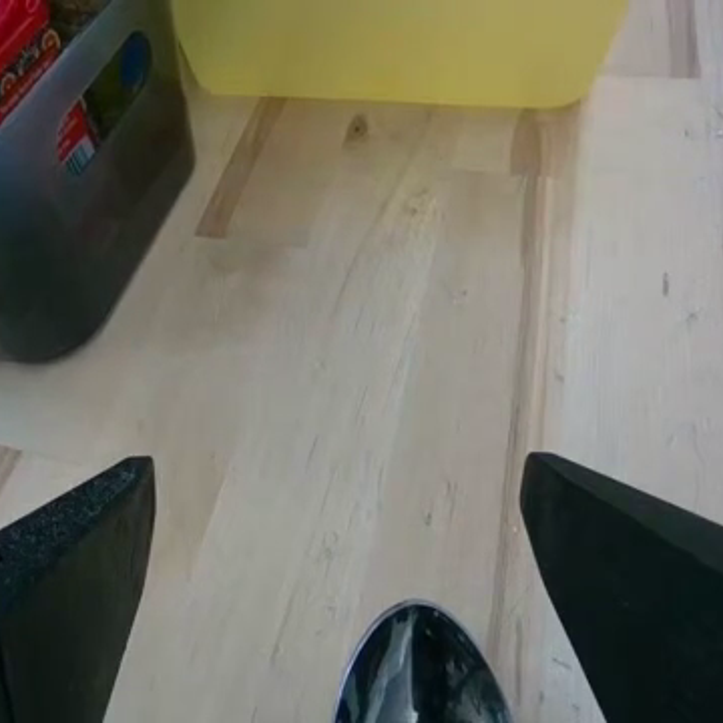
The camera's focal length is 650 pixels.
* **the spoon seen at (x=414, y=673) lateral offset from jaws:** 1.7 cm right
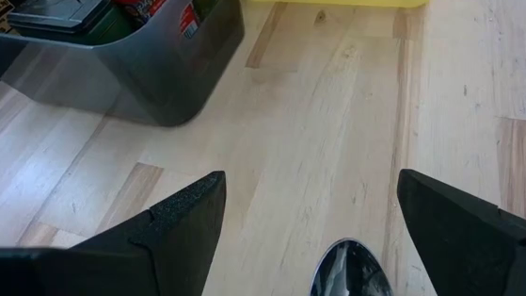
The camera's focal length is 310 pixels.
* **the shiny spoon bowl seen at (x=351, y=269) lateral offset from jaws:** 1.8 cm right
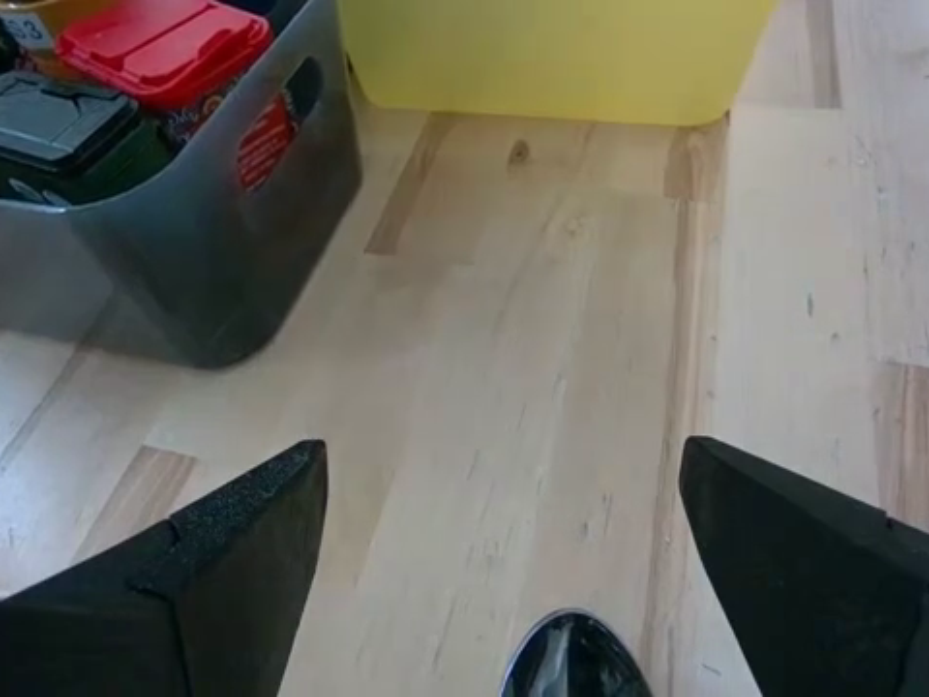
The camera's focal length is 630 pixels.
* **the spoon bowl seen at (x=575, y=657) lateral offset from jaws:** 1.7 cm right
